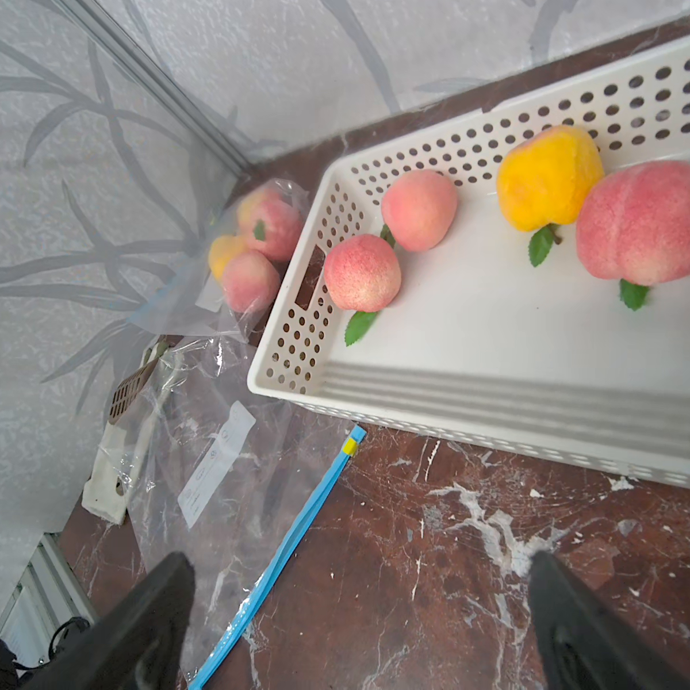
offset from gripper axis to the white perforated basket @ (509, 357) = Right 12.0 centimetres / down 5.8 centimetres
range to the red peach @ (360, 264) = 35.8 centimetres
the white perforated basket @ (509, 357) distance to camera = 31.1 centimetres
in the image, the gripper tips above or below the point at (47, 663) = Above
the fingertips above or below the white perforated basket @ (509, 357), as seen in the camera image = Below
